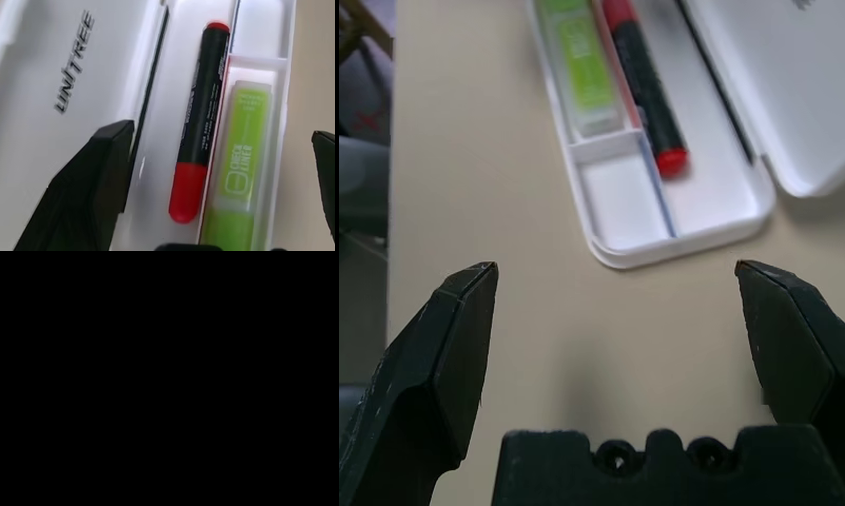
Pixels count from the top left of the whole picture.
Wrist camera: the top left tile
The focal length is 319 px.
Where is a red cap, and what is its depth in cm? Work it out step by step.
Location: (188, 192)
Edges: (182, 223), (192, 162)
Size in pixels = sqrt((192 - 182)**2 + (223 - 162)**2) = 62 px
Actual size ~ 3.4 cm
Distance from the camera = focal length * actual size / size in pixels = 319 * 3.4 / 62 = 17.5 cm
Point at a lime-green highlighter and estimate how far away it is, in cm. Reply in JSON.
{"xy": [243, 163], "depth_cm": 17.9}
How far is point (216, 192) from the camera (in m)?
0.177
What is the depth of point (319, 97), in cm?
19.9
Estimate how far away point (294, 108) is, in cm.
19.9
